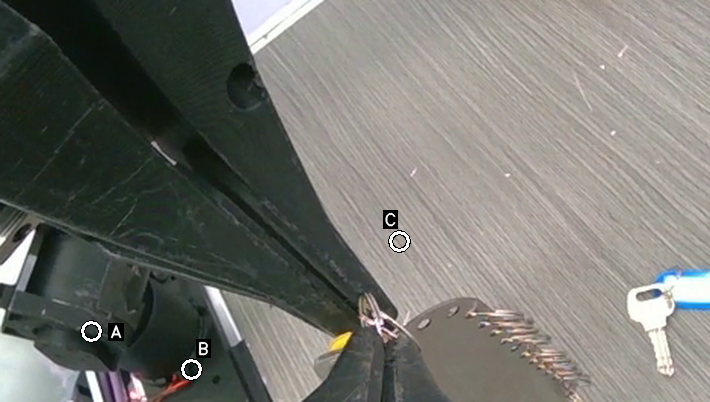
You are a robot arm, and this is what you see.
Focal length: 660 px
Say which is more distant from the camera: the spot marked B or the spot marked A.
spot marked B

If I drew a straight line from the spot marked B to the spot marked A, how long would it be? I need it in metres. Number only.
0.103

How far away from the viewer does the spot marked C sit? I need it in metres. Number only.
0.451

